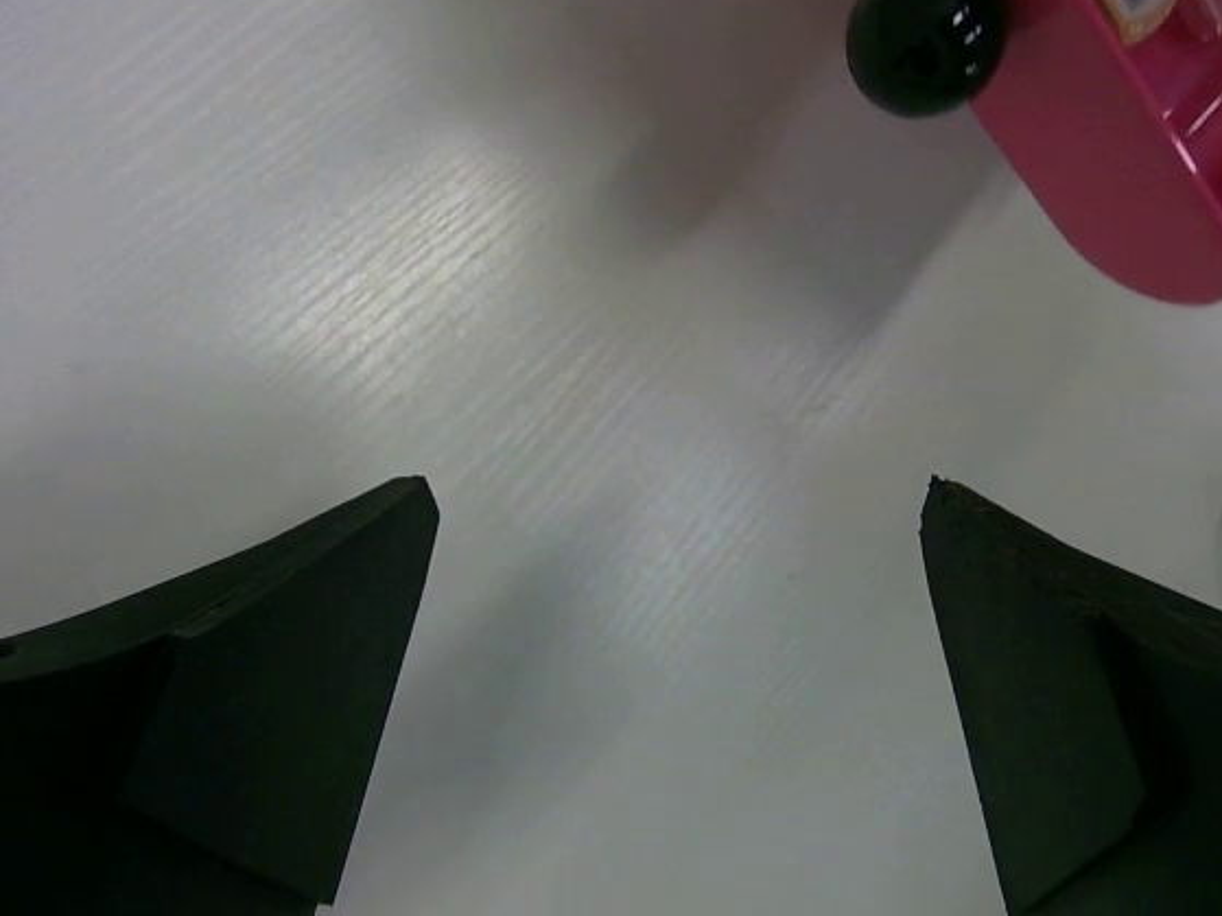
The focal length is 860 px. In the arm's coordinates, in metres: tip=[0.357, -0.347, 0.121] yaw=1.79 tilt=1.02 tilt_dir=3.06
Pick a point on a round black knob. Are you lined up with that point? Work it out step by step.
Round black knob: at (925, 40)
Spot straight below the gripper: (520, 485)
Gap right in the picture ≈ 0.043 m
Gap up in the picture ≈ 0.084 m
Picture right, in the arm's axes = (cos(yaw), sin(yaw)) = (cos(1.79), sin(1.79)) = (-0.217, 0.976)
Picture up, in the arm's axes = (-sin(yaw), cos(yaw)) = (-0.976, -0.217)
Move = gap right · picture right + gap up · picture up = 0.043 · (-0.217, 0.976) + 0.084 · (-0.976, -0.217) = (-0.091, 0.024) m
Goal = tip + move = (0.357, -0.347) + (-0.091, 0.024) = (0.266, -0.323) m
Length of the move = √((-0.091)² + 0.024²) = 0.094 m
Lined up (within 0.02 m)? 0.094 ≥ 0.02, so no
